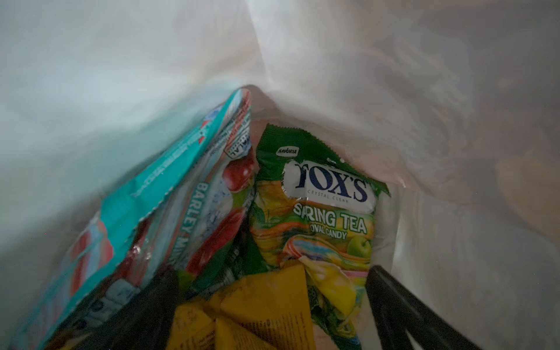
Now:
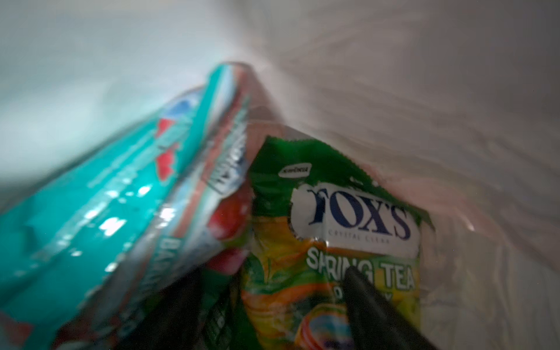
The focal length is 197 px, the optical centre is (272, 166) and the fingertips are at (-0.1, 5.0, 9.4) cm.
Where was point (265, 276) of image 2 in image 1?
[265, 218]
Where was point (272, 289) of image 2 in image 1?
[270, 226]
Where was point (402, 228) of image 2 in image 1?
[360, 194]
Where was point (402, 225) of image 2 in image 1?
[360, 192]
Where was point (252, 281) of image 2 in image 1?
[257, 221]
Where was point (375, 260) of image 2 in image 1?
[337, 212]
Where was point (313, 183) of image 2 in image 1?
[300, 161]
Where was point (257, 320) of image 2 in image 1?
[259, 241]
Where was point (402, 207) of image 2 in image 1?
[364, 181]
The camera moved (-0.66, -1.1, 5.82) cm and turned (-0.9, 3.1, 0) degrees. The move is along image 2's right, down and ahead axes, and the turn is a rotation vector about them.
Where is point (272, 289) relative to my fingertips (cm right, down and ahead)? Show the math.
In image 1: (270, 226)
Lens distortion: small
Corrected for the turn = (270, 226) rotated by (0.9, -3.1, 0) degrees = (259, 223)
Parallax in y = 223 - 289 = -66 px
Pixels from centre = 223 - 166 = 57 px
Depth = (focal length · move down - pixels from centre · move ahead) / parallax = (197 · (-1.1) - 57 · 5.82) / (-66) = (-216.7 - 331.74) / (-66) = -548.44 / (-66) = 8.3 cm
Right of the camera ≈ 0.0 cm
Down from the camera ≈ 4.9 cm
From the fingertips = (right, down, depth) - fingertips = (0.0, 4.9, 8.3) - (-0.1, 5.0, 9.4) = (0.1, -0.1, -1.1) cm
Between the fingers? yes
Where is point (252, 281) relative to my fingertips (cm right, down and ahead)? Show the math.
In image 1: (257, 221)
Lens distortion: small
Corrected for the turn = (257, 221) rotated by (0.9, -3.1, 0) degrees = (246, 218)
Parallax in y = 218 - 281 = -63 px
Pixels from centre = 218 - 166 = 52 px
Depth = (focal length · move down - pixels from centre · move ahead) / parallax = (197 · (-1.1) - 52 · 5.82) / (-63) = (-216.7 - 302.64) / (-63) = -519.34 / (-63) = 8.2 cm
Right of the camera ≈ -0.8 cm
Down from the camera ≈ 4.5 cm
From the fingertips = (right, down, depth) - fingertips = (-0.8, 4.5, 8.2) - (-0.1, 5.0, 9.4) = (-0.7, -0.5, -1.2) cm
Between the fingers? yes
